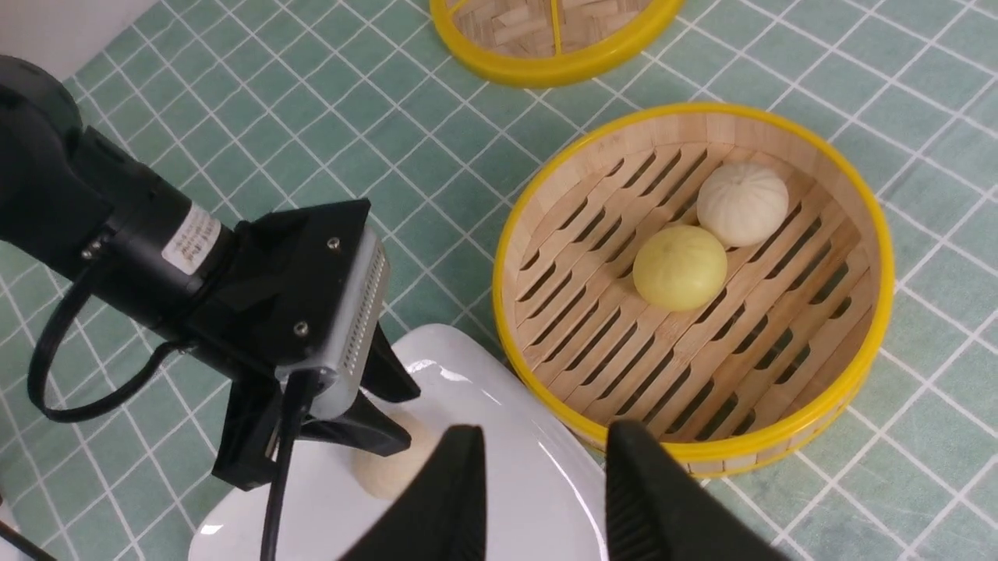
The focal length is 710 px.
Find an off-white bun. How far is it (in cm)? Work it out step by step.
Location: (743, 199)
Opposite edges: (697, 204), (787, 204)
Span in the image = 787 - 697 = 90 px
Actual span: about 5.1 cm
Depth = focal length * actual span / span in the image = 710 * 5.1 / 90 = 40.2 cm
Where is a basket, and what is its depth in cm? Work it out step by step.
Location: (736, 375)
Opposite edges: (504, 231), (883, 335)
Span in the image = sqrt((883 - 504)^2 + (335 - 231)^2) = 393 px
Actual span: about 22.0 cm
Depth = focal length * actual span / span in the image = 710 * 22.0 / 393 = 39.7 cm
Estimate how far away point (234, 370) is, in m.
0.312
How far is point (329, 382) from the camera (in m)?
0.277
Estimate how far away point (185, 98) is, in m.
0.683
